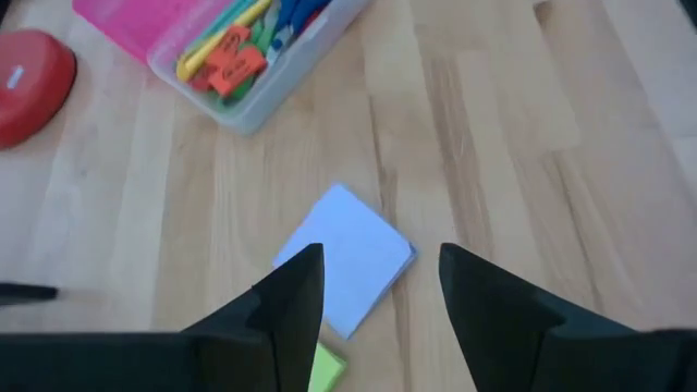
If the pink perforated lid slid steadily leftward across the picture while the pale-blue notepad stayed put, would their side-to-side gap shrink at first? no
To guard the pale-blue notepad against a sideways collision with the pink perforated lid, on which side of the pale-blue notepad should a bumper go, left or right? left
